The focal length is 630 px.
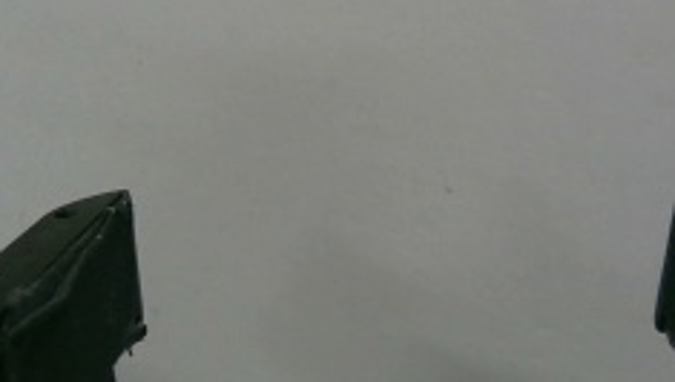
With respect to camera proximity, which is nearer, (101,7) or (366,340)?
(366,340)

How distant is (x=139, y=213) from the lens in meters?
0.147

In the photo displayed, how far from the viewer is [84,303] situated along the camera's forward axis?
7.8 cm

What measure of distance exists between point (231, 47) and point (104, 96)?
37 mm

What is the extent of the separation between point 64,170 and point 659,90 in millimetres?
165

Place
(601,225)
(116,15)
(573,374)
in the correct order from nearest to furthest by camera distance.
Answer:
(573,374) → (601,225) → (116,15)

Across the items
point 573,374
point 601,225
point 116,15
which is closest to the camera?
point 573,374

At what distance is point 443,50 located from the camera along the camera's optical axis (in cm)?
18.2

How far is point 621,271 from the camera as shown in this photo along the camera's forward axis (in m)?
0.149

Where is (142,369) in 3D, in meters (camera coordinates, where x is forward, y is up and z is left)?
(0.129, -0.037, 0.040)

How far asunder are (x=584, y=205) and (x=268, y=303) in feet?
0.273

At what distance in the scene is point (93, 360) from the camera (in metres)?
0.081

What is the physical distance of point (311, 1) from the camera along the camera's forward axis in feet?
0.617

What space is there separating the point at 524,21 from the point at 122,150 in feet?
0.407

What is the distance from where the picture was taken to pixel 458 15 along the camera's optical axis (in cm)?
19.0

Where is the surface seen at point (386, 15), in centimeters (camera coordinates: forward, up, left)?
(18.7, 5.3, -1.5)

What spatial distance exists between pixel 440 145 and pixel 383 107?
1.9 centimetres

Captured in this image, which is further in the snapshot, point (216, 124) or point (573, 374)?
point (216, 124)

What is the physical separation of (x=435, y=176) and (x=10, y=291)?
0.111m

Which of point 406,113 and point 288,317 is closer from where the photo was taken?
point 288,317

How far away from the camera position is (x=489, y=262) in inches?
5.81

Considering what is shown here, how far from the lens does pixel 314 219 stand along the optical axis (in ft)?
0.491

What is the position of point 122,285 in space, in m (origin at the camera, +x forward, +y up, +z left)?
(0.089, -0.014, 0.031)
